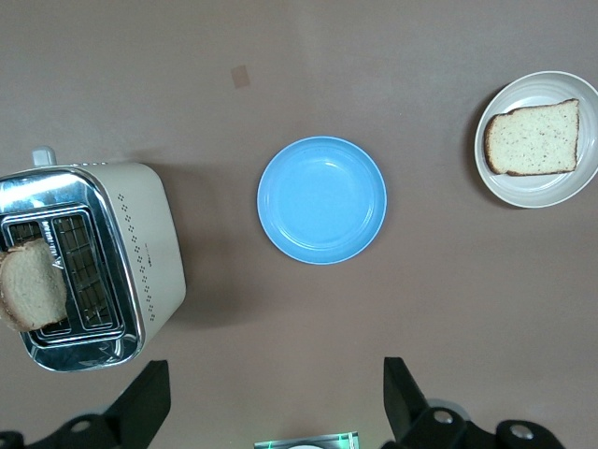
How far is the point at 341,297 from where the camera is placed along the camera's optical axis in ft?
2.02

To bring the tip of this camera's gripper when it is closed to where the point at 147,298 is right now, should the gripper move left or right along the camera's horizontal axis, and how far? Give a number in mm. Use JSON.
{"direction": "left", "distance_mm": 186}

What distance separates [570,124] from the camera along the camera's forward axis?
53.2cm

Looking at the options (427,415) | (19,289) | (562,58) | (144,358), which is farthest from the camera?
(144,358)

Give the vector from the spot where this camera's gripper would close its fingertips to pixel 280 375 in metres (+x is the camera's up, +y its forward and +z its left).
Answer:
(-0.202, 0.484, 0.028)

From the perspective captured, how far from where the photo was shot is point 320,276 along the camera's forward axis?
608mm

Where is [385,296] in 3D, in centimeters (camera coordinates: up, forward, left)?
(-11.6, 61.4, -14.2)

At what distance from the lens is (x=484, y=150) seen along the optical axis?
551mm

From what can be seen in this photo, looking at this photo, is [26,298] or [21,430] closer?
[26,298]

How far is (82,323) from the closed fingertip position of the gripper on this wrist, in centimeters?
37.7

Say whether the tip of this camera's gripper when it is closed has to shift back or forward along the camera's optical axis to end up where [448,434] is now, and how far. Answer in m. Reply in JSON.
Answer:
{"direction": "back", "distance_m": 0.068}

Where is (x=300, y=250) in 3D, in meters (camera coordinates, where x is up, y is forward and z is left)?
(-0.035, 0.585, 0.003)

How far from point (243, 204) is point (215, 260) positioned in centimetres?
10.7

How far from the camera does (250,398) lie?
0.66 metres

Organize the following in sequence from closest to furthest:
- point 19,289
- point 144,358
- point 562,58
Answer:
1. point 19,289
2. point 562,58
3. point 144,358

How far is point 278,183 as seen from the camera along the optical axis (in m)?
0.57

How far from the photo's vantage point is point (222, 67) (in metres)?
0.54

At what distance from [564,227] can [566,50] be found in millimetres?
271

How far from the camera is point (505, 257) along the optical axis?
59.8cm

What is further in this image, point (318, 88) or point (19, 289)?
point (318, 88)

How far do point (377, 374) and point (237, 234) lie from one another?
0.35 metres

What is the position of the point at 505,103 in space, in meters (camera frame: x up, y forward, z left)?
(0.188, 0.539, -0.305)

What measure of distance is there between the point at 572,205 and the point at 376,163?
1.069 feet

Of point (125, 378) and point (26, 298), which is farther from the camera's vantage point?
point (125, 378)

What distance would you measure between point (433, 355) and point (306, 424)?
0.26 metres

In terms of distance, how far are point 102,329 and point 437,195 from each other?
0.51 meters

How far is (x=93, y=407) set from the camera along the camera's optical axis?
26.26 inches
